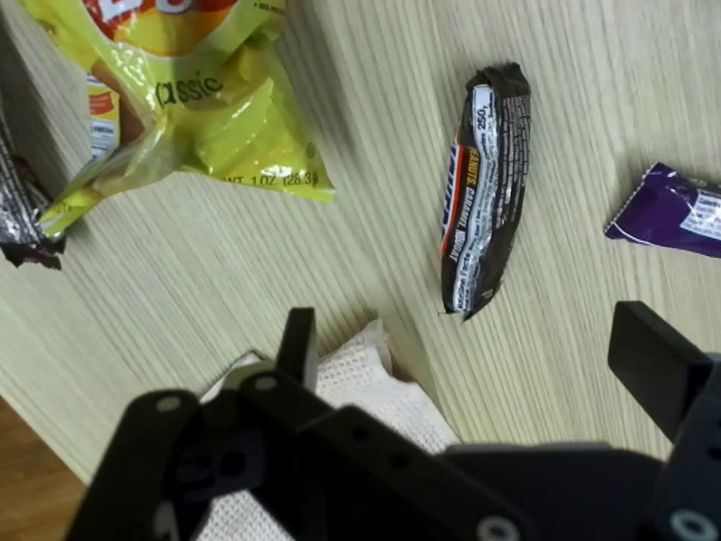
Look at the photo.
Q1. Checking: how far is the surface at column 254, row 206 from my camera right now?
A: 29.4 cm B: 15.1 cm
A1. A

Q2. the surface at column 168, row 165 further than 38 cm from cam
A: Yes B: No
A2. B

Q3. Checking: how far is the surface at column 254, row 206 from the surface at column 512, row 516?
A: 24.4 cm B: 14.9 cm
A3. A

